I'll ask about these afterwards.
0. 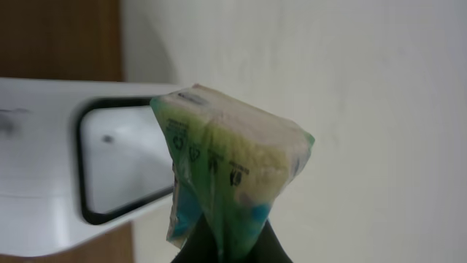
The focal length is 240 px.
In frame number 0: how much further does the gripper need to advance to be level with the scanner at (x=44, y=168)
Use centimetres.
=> 1.9 centimetres
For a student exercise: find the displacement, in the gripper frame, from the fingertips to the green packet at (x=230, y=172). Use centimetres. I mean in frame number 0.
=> 0.0 centimetres to the left / 3.1 centimetres up / 1.3 centimetres back
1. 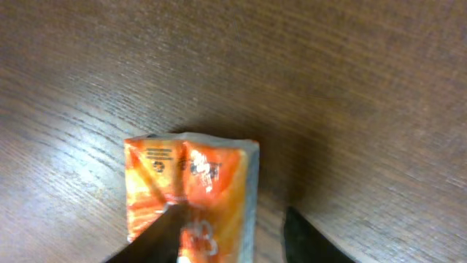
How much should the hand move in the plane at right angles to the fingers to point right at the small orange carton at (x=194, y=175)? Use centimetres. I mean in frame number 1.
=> 1.3 centimetres to the left / 2.1 centimetres up
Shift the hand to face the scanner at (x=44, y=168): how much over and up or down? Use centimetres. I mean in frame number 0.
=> 8.7 centimetres to the left / 1.0 centimetres up
